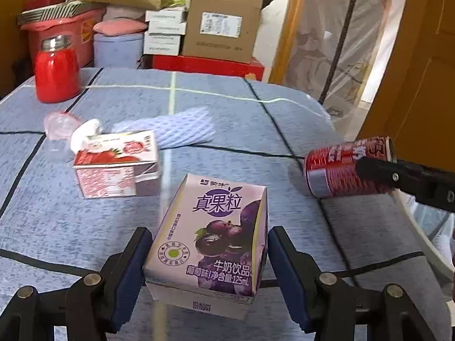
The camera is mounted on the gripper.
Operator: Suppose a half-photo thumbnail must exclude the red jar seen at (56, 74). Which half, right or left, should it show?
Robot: right
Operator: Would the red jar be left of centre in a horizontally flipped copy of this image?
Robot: no
